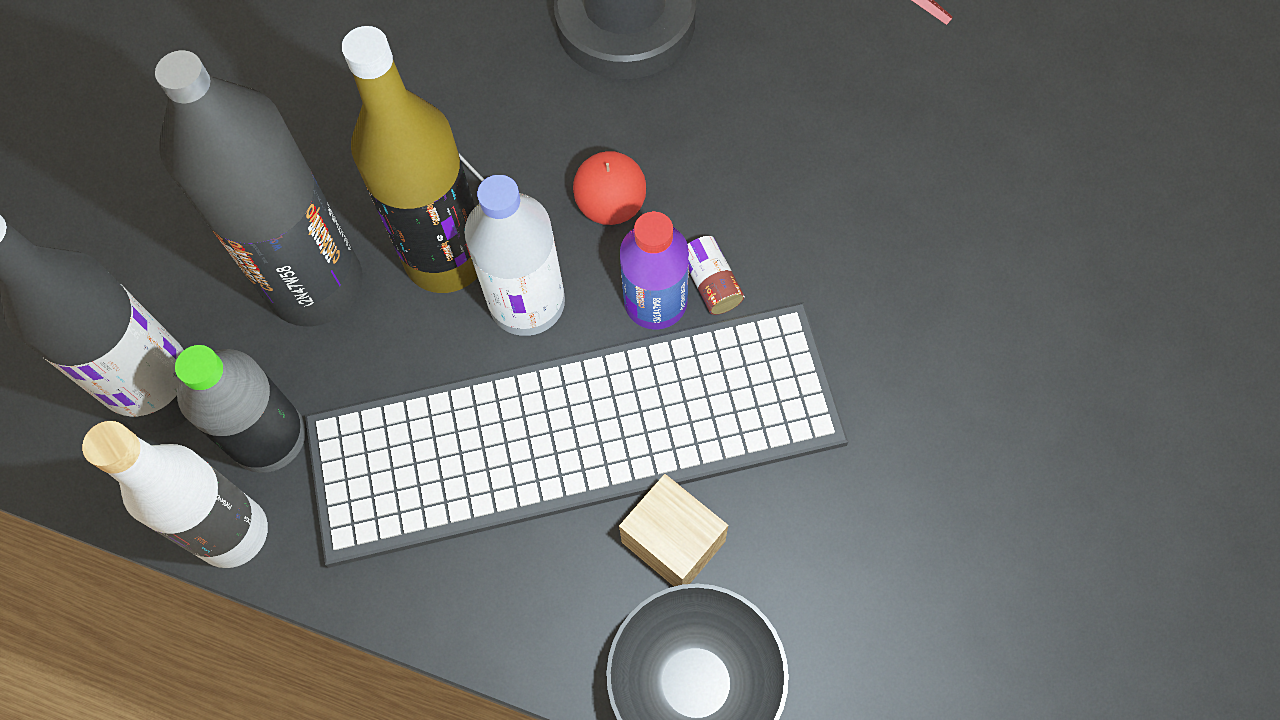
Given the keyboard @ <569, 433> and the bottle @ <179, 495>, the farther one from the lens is the keyboard.
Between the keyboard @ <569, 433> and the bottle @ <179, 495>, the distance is 30.6 cm.
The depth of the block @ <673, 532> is 90.2 cm.
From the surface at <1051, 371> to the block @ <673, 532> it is 36.0 cm.
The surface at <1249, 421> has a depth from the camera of 98.1 cm.
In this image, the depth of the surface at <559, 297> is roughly 100.7 cm.
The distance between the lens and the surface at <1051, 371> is 100.2 cm.
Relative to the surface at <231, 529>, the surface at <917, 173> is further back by 18.0 cm.
